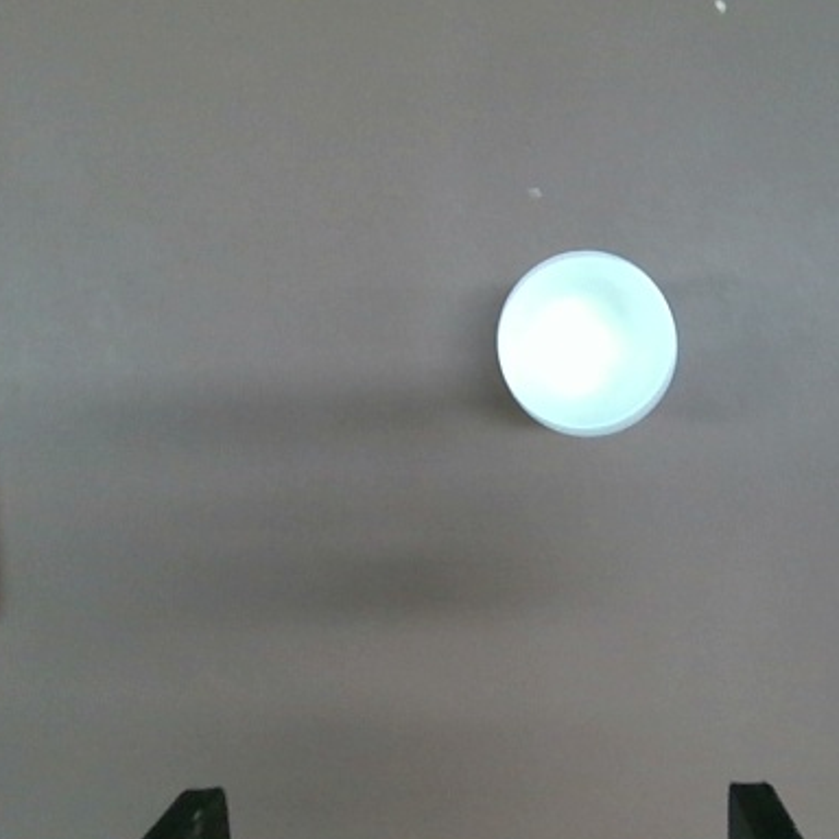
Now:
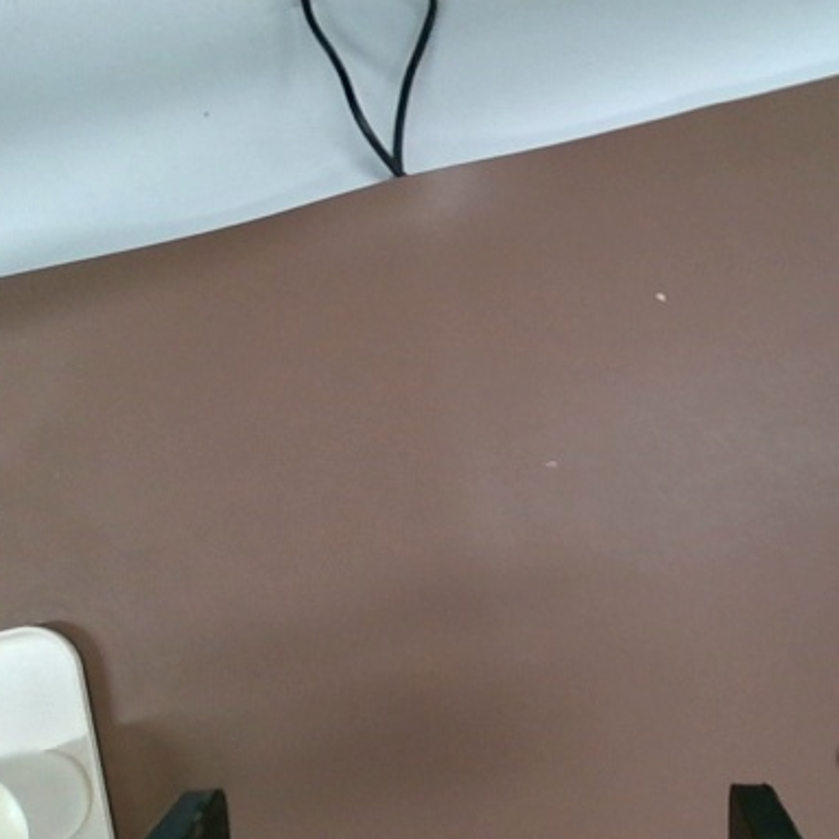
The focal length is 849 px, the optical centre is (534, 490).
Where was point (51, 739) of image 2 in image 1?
out of view
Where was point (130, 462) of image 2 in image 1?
[25, 73]
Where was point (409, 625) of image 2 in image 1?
[330, 348]
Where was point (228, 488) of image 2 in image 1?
[142, 134]
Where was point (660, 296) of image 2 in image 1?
[720, 4]
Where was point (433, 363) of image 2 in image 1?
[418, 29]
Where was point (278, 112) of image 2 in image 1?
out of view
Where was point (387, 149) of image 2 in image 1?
out of view
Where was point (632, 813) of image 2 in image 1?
[536, 610]
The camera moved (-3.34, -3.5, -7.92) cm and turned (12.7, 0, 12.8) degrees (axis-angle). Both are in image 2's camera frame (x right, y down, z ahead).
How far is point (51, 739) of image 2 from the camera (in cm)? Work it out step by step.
Same point in image 1: out of view, so can't triangulate
Estimated depth ≈ 53.4 cm
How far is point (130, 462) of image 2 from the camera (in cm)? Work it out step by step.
Same point in image 1: (25, 73)
Lens distortion: small
With the camera's turn undone = (25, 73) rotated by (-12.7, 0, -12.8) degrees = (3, 397)
Disparity in x = 3 - 130 = -127 px
Pixels from centre = 3 - 534 = -531 px
Depth = (focal length × move right - pixels from centre × move ahead) / disparity = (849 × (-3.34) - (-531) × (-7.92)) / (-127) = (-2835.66 - 4205.52) / (-127) = -7041.18 / (-127) = 55.4 cm
